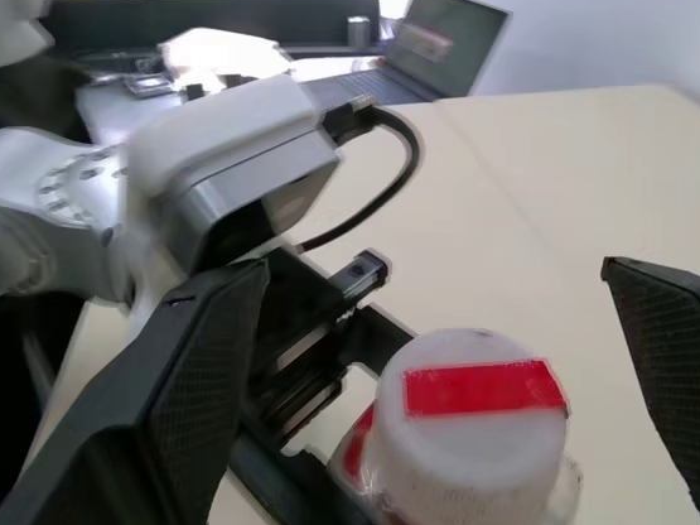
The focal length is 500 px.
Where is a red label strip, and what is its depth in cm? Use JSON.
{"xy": [513, 385], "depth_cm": 10.4}
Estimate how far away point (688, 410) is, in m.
0.075
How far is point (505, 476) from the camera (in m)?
0.091
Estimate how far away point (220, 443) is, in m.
0.075
